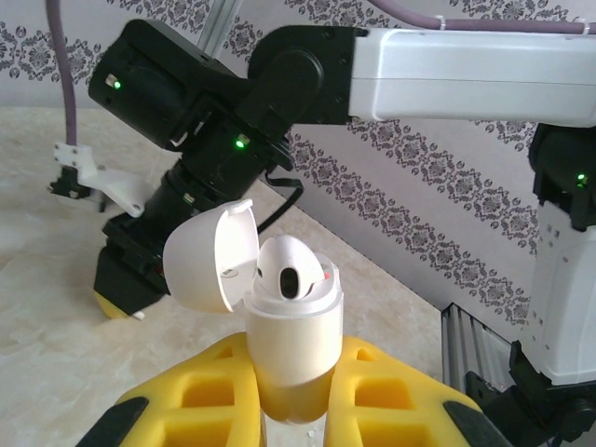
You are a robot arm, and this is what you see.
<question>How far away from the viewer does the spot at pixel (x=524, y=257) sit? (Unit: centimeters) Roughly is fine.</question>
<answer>Approximately 68 centimeters.</answer>
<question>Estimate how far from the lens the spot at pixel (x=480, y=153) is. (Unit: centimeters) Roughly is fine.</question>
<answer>Approximately 66 centimeters.</answer>
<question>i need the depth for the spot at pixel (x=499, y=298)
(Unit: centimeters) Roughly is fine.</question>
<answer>Approximately 72 centimeters.</answer>
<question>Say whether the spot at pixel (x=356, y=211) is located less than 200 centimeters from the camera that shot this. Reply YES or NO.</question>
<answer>YES.</answer>
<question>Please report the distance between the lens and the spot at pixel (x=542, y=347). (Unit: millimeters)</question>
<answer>Approximately 368 millimeters.</answer>
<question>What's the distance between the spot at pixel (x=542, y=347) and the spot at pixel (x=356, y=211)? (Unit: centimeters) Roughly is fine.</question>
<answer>Approximately 45 centimeters.</answer>
